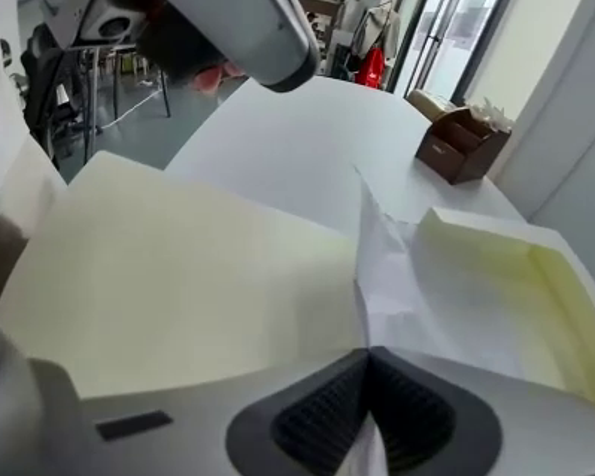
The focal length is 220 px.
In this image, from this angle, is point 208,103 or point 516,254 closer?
point 516,254

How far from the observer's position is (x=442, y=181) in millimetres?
331

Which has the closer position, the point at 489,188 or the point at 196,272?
the point at 196,272

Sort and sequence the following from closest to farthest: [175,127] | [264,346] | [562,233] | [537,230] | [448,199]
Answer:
1. [264,346]
2. [537,230]
3. [448,199]
4. [562,233]
5. [175,127]

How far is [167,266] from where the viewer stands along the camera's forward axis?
0.18 m

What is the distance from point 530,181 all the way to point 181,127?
279.8 centimetres

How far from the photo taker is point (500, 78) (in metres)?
0.94

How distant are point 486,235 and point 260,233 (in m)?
0.21

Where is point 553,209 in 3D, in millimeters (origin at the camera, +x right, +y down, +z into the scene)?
(948, -111, 493)

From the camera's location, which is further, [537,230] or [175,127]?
[175,127]

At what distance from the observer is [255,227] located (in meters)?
0.22

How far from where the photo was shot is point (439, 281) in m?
0.19

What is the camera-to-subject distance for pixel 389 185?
0.992 feet

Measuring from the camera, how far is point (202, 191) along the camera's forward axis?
249 millimetres

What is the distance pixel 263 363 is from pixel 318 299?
6.2cm

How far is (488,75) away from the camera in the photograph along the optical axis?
104.0cm

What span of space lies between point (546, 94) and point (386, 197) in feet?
3.34

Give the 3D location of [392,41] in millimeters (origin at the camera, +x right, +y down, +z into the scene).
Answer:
(1073, -2646, 2225)

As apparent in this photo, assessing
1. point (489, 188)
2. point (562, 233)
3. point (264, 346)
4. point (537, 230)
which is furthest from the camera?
point (562, 233)

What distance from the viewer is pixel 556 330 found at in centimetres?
13.1

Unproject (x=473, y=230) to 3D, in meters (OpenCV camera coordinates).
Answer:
(0.152, -0.006, 0.157)

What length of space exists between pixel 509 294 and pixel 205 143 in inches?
17.95

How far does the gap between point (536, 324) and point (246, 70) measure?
1.076 ft
